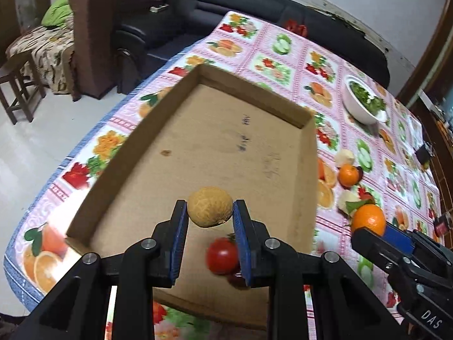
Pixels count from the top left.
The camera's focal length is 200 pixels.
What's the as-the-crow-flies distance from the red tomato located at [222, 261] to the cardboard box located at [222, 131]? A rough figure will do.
17 cm
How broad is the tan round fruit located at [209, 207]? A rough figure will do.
3 cm
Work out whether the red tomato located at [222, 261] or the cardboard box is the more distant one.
the cardboard box
